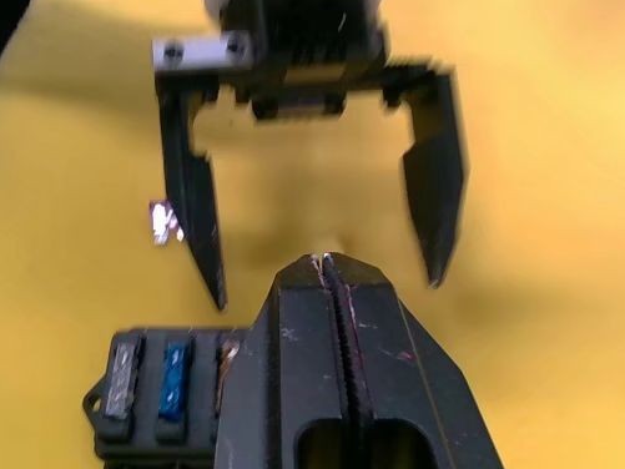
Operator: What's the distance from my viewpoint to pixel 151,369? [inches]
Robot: 6.1 in
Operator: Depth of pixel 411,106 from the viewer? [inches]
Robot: 7.3 in
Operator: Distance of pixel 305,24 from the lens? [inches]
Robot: 5.7 in
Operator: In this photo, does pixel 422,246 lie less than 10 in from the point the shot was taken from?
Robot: yes
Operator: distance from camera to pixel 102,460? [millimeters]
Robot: 147 mm
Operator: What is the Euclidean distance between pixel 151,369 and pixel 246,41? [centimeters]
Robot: 10.8 cm
